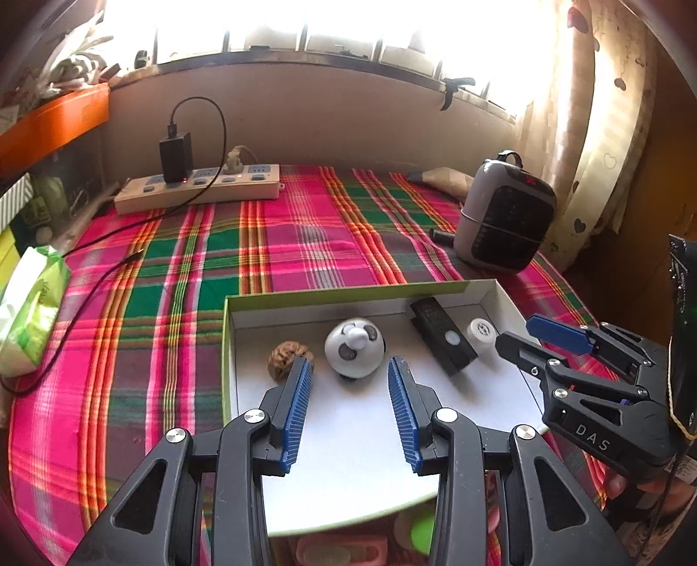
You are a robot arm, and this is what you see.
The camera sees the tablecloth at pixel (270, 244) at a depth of 268mm.
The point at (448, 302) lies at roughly 238mm from the camera.
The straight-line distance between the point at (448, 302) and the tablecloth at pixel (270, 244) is 186mm.
